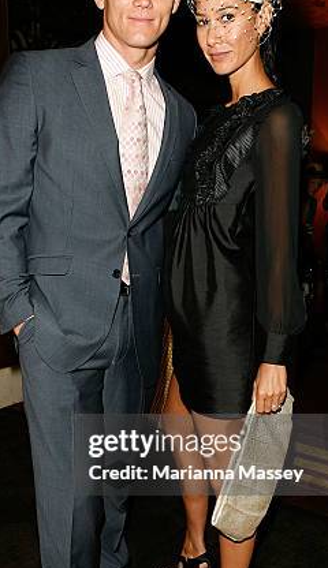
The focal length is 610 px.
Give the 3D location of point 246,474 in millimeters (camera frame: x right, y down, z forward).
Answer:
(254, 585, 1849)

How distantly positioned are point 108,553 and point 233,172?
1.35 meters

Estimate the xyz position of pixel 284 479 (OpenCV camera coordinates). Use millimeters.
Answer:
(627, 1016, 3116)

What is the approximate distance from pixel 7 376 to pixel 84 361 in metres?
2.75

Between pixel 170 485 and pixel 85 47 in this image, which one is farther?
pixel 170 485

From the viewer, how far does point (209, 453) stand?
1.96 metres

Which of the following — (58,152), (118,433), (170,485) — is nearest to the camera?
(58,152)

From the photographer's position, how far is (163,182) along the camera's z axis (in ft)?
5.94

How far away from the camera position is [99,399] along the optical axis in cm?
181

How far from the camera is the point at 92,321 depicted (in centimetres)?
168

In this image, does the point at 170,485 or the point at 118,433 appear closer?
the point at 118,433

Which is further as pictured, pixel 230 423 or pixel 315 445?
pixel 315 445

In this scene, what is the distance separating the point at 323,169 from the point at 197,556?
8.01 metres

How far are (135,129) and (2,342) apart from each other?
2.80 meters

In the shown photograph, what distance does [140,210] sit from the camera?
1.73 m

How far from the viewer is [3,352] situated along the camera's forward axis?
4.24 m

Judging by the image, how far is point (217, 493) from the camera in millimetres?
1963

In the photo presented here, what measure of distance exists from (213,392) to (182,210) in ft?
1.85

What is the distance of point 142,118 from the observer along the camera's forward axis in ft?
5.82

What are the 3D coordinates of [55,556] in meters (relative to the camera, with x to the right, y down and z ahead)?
(-0.31, 0.77, 1.70)

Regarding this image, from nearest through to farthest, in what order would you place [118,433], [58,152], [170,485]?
[58,152]
[118,433]
[170,485]

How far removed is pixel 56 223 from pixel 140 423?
78cm

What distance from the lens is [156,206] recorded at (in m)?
1.81
